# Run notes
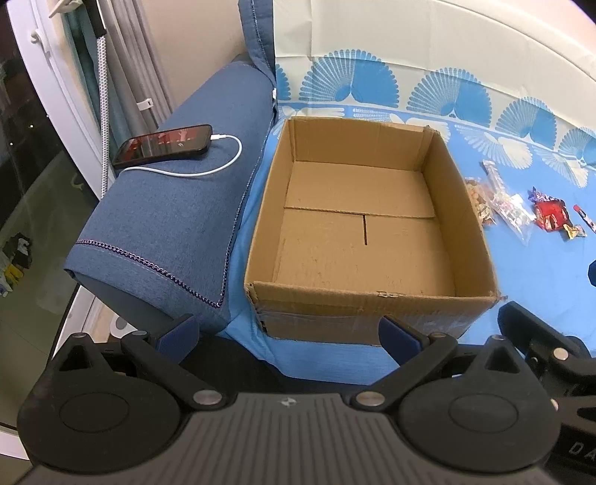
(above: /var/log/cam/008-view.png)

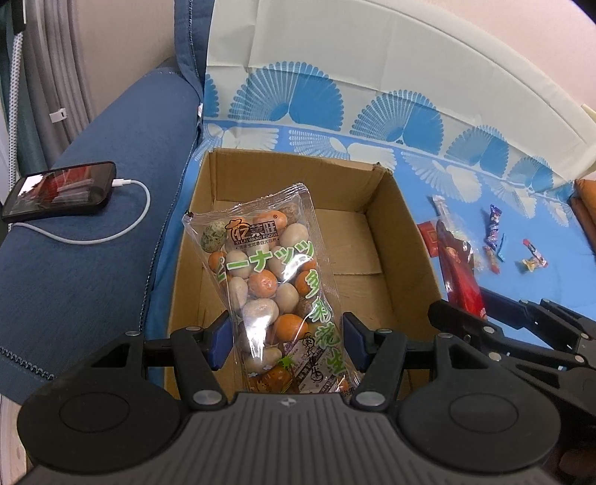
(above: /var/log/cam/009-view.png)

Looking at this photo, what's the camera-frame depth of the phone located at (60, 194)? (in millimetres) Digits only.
224

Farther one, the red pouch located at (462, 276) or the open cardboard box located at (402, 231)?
open cardboard box

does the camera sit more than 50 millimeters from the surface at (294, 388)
yes

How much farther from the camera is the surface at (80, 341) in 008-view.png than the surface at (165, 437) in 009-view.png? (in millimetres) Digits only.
33

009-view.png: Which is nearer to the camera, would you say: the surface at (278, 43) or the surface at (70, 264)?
surface at (70, 264)

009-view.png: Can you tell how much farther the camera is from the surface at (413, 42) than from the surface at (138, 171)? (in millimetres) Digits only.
154

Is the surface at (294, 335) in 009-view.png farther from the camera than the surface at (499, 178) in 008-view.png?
no

